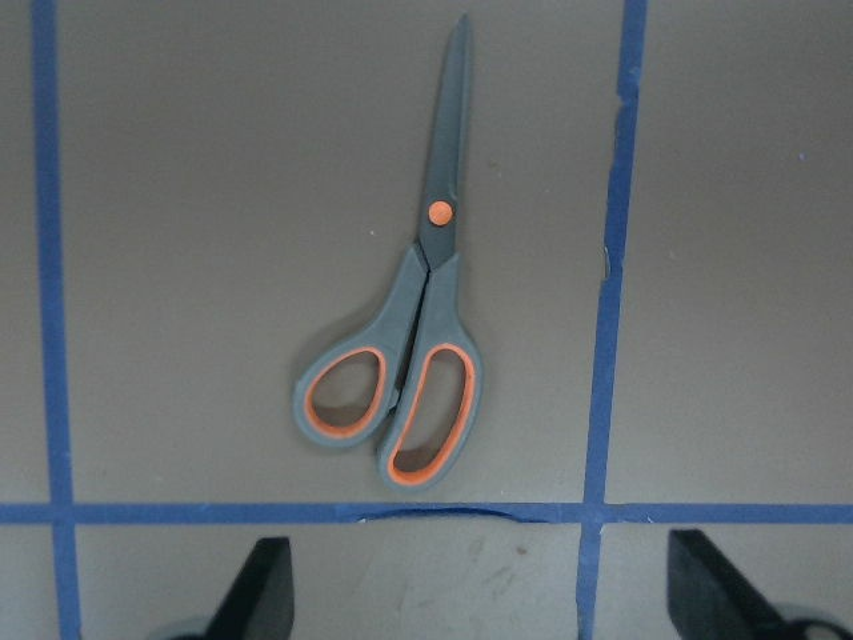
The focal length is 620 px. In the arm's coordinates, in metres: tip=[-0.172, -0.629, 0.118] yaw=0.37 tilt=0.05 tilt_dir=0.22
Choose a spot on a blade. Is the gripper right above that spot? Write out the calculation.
Blade: at (436, 240)
Spot straight below the gripper: (445, 419)
Offset right in the image ≈ -0.003 m
Offset up in the image ≈ 0.081 m
Image right, in the arm's axes = (cos(yaw), sin(yaw)) = (cos(0.37), sin(0.37)) = (0.932, 0.362)
Image up, in the arm's axes = (-sin(yaw), cos(yaw)) = (-0.362, 0.932)
Move = offset right * image right + offset up * image up = -0.003 * (0.932, 0.362) + 0.081 * (-0.362, 0.932) = (-0.032, 0.074) m
Target = tip + move = (-0.172, -0.629) + (-0.032, 0.074) = (-0.204, -0.555) m
Length of the move = sqrt((-0.032)^2 + 0.074^2) = 0.081 m
Lined up (within 0.02 m)? 0.081 >= 0.02, so no
